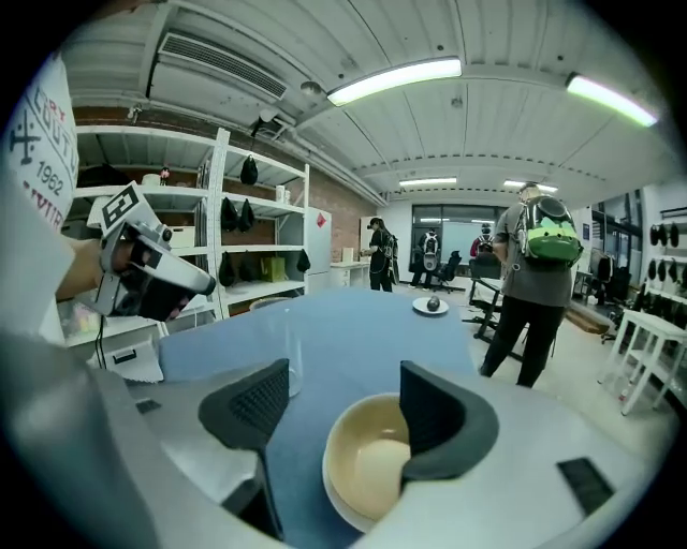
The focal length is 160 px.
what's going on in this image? A gripper is at a blue-topped table with a beige bowl between its black fingers, in a workshop-like room where several people wearing backpack gear stand in the background.
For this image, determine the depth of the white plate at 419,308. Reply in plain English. The white plate at 419,308 is at a depth of 0.52m.
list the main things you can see A bowl, a plate with a dark item on it, a blue tabletop, white shelves, ceiling lights, a white stool and several people.
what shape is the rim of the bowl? It's round.
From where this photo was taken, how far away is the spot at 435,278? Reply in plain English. Looking through the camera, the spot at 435,278 is about 4.15m away.
